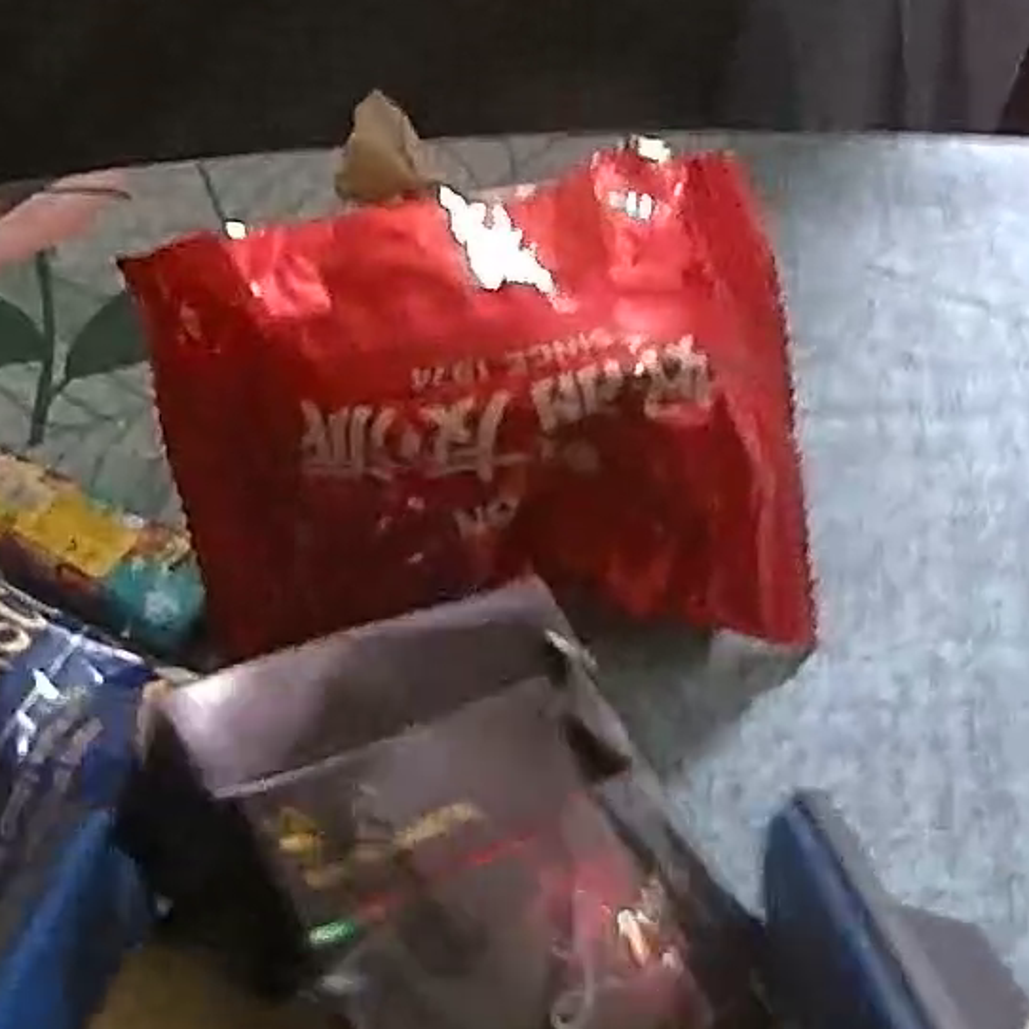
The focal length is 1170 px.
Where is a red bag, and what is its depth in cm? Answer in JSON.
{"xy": [441, 395], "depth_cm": 16.8}
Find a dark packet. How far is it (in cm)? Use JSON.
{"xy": [420, 815], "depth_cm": 11.2}
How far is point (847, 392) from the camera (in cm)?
22.1
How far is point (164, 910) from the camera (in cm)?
12.3
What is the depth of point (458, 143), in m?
0.310
